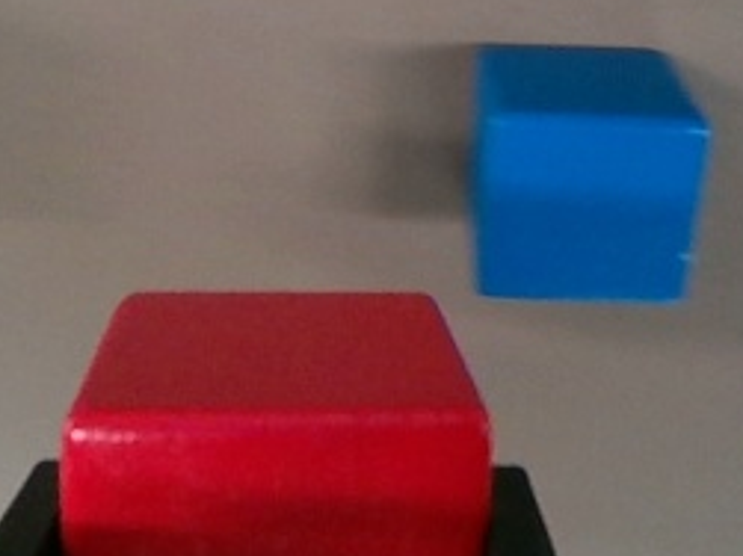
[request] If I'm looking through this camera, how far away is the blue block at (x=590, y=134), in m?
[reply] 0.255 meters
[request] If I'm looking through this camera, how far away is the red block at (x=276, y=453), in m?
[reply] 0.129 meters
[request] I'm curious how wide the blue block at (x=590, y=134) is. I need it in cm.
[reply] 5.1 centimeters
